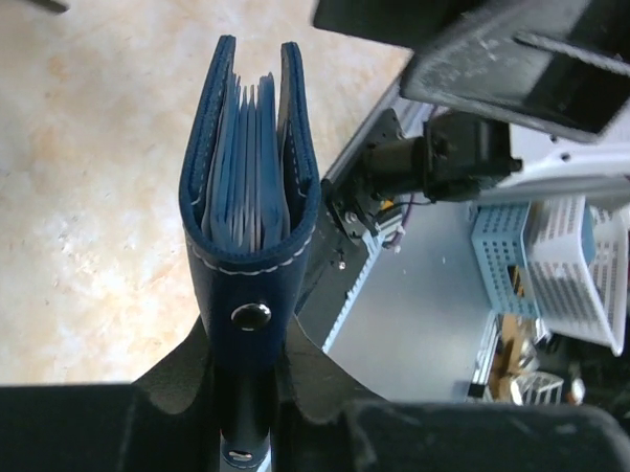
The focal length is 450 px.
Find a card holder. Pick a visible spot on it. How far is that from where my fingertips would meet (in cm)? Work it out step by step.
Where the fingertips would meet: pixel (250, 310), depth ≈ 14.9 cm
Card holder: pixel (250, 175), depth ≈ 8.2 cm
Forward = object depth - fingertip depth = 8.2 - 14.9 = -6.7 cm
Right of the fingertips ≈ 0.0 cm
Down from the fingertips ≈ -3.3 cm
Distance = √(forward² + right² + down²) = √((-6.7)² + 0.0² + (-3.3)²) = 7.5 cm
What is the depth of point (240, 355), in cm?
8.5
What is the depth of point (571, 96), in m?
0.151
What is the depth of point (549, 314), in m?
0.790
